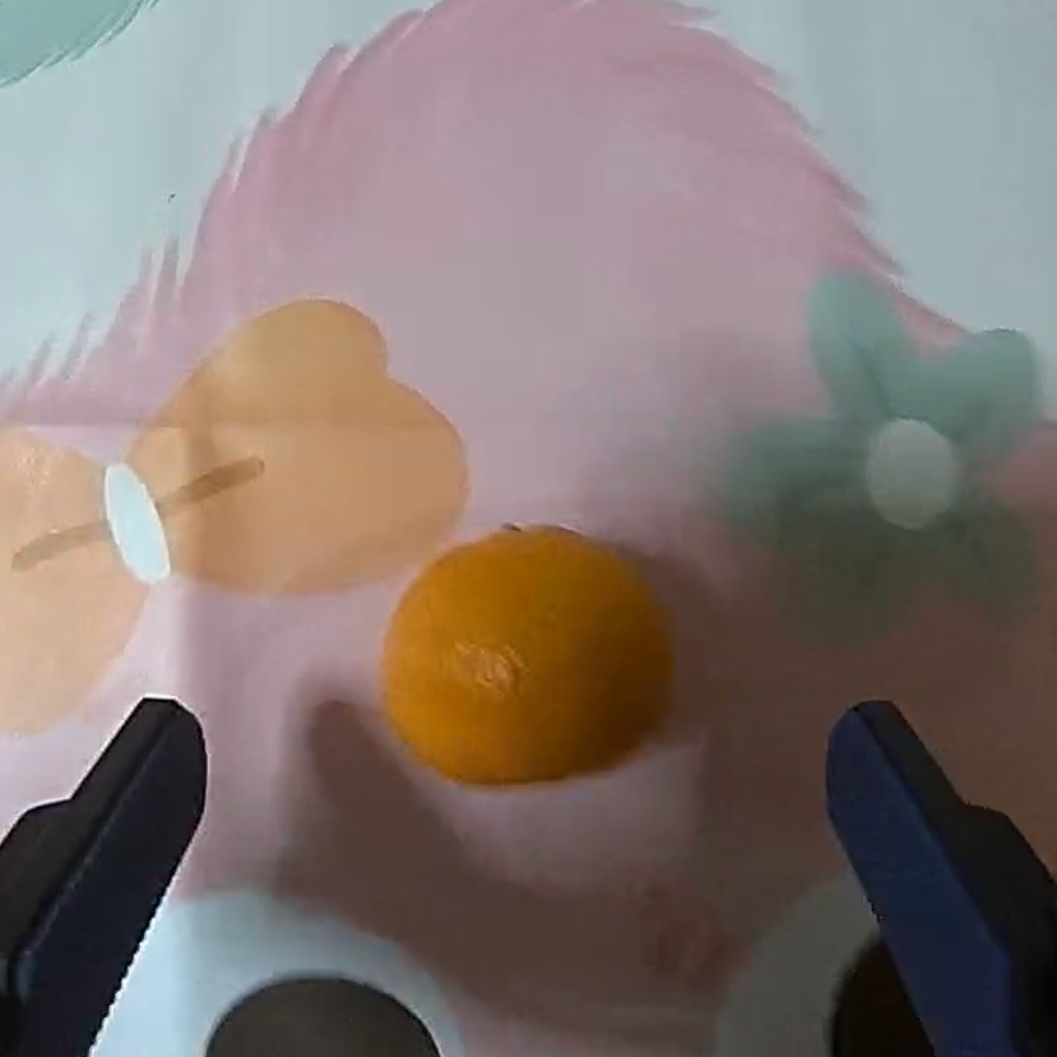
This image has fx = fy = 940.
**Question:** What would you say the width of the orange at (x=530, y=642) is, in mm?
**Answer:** 39 millimetres

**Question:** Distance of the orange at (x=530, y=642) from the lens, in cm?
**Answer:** 11.6 centimetres

